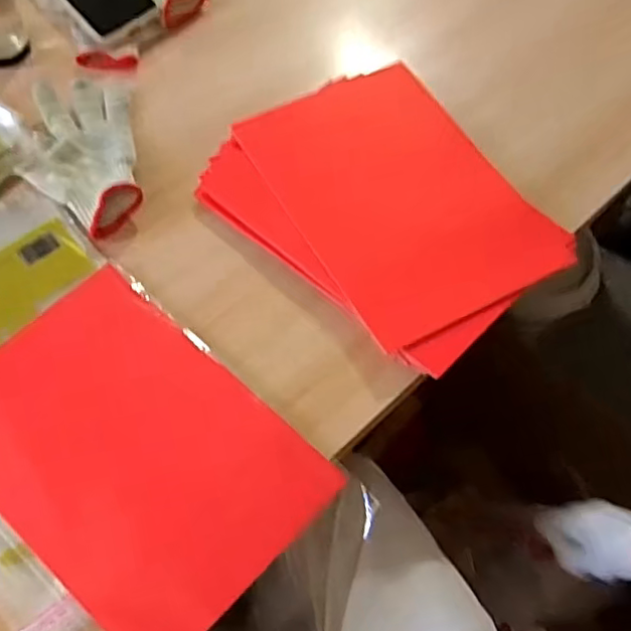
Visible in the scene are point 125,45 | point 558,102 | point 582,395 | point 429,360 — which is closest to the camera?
point 429,360

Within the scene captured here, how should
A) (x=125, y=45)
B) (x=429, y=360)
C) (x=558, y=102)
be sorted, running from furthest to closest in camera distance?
(x=558, y=102)
(x=125, y=45)
(x=429, y=360)

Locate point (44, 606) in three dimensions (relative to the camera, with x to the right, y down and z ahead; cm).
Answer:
(-19.8, 21.2, 42.6)

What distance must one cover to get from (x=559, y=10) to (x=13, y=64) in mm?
646

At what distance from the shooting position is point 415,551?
1.839ft

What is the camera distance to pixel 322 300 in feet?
1.85

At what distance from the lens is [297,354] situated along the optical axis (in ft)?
1.79

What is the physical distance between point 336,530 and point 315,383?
153 millimetres

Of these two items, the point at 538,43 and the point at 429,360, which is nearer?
the point at 429,360

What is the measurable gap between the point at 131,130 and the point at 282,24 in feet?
0.80

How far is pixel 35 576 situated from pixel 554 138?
0.70m

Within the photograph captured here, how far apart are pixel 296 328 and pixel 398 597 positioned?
25.3 cm

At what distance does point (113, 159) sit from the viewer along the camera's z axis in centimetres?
63.5

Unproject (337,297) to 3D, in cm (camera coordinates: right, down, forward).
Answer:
(1.9, -1.4, 56.4)

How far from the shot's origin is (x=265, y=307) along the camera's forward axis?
56.7cm

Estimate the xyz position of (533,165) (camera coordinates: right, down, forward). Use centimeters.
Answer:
(24.3, -16.4, 74.4)

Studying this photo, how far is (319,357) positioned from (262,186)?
0.606ft

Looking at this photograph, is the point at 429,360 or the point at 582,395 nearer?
the point at 429,360

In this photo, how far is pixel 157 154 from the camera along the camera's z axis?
0.66 meters

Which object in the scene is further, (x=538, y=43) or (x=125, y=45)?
(x=538, y=43)

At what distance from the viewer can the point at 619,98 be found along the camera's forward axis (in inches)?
29.99

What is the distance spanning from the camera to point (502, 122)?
800 millimetres

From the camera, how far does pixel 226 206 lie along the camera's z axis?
617mm
